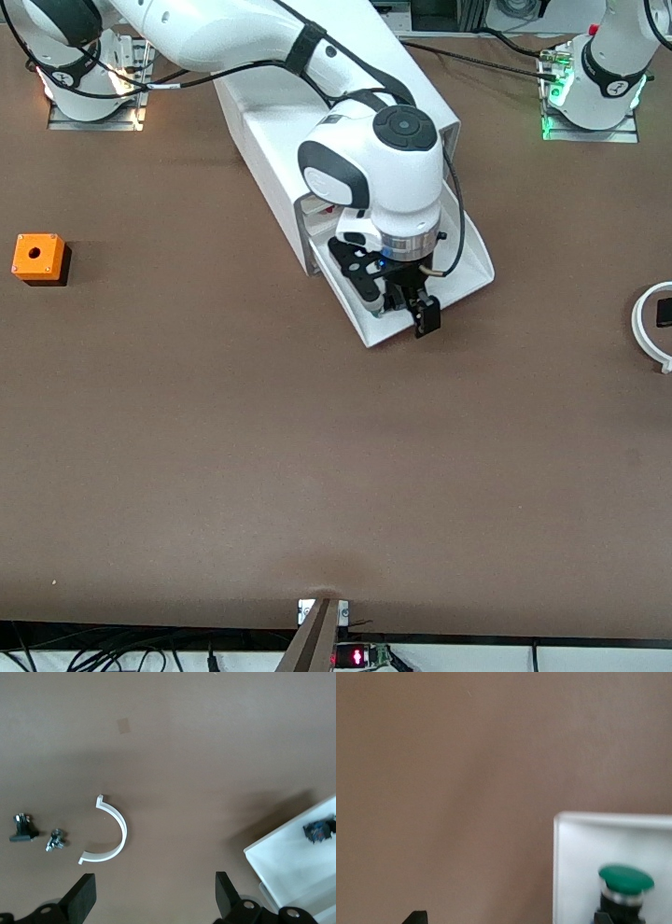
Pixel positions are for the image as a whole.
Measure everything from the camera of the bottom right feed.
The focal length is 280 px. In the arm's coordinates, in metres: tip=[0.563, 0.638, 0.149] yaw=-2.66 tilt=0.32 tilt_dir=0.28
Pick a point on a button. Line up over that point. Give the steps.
Button: pixel (624, 892)
Where the gripper would land: (563, 864)
Gap right in the picture ≈ 0.063 m
Gap up in the picture ≈ 0.001 m
Picture right, in the arm's axes = (cos(yaw), sin(yaw)) = (cos(-2.66), sin(-2.66)) = (-0.886, -0.463)
Picture up, in the arm's axes = (-sin(yaw), cos(yaw)) = (0.463, -0.886)
Move = gap right × picture right + gap up × picture up = 0.063 × (-0.886, -0.463) + 0.001 × (0.463, -0.886) = (-0.055, -0.030) m
Target = tip + move = (0.563, 0.638) + (-0.055, -0.030) = (0.508, 0.608) m
Distance to move = √((-0.055)² + (-0.030)²) = 0.063 m
Lined up to begin with (within 0.02 m)? 0.063 ≥ 0.02, so no
